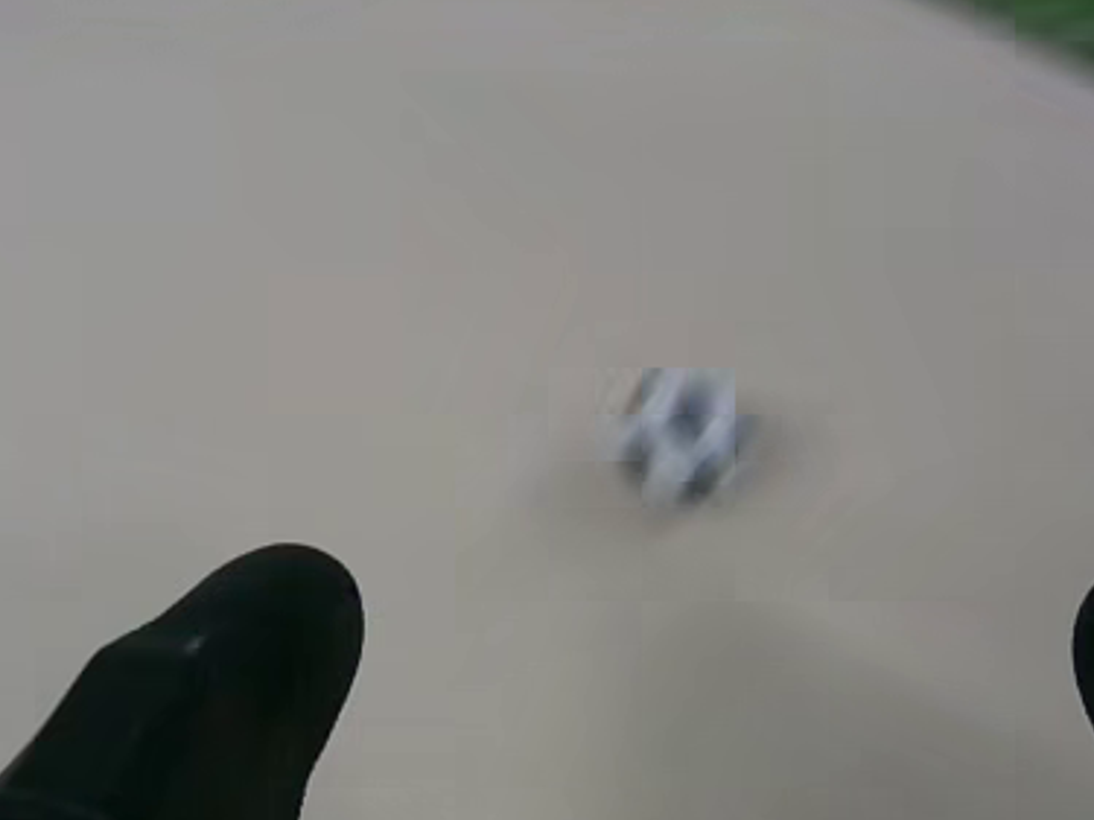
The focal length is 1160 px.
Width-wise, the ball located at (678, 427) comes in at 2.1cm.
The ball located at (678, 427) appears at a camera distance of 20.0cm.
